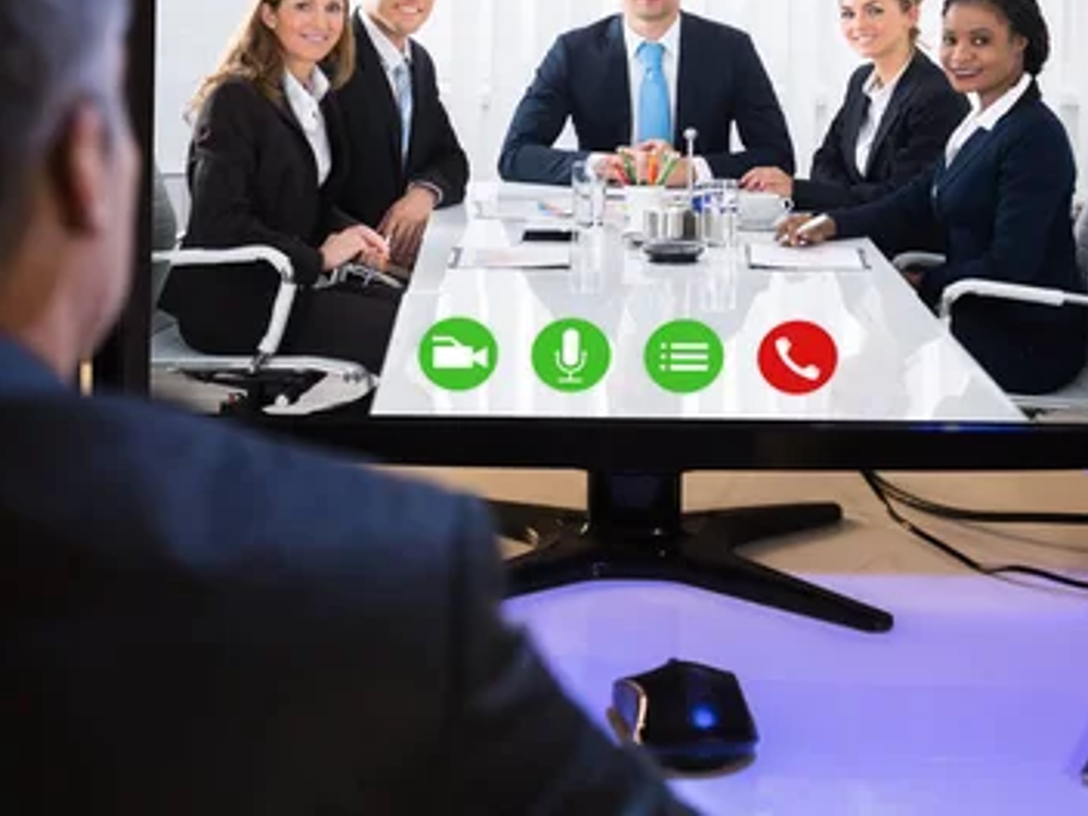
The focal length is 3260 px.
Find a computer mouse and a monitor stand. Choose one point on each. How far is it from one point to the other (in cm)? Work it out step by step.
Computer mouse: pixel (687, 715), depth ~ 164.6 cm
Monitor stand: pixel (672, 545), depth ~ 191.3 cm
Offset across the image ~ 5.8 cm
Depth offset = 191.3 - 164.6 = 26.7 cm
Distance = sqrt(offset across the image**2 + depth offset**2) = sqrt(5.8**2 + 26.7**2) = 27.3 cm
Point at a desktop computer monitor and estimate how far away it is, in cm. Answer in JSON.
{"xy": [727, 103], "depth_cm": 181.8}
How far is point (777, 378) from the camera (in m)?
1.836
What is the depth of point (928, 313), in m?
1.840
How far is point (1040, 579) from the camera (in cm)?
190.5
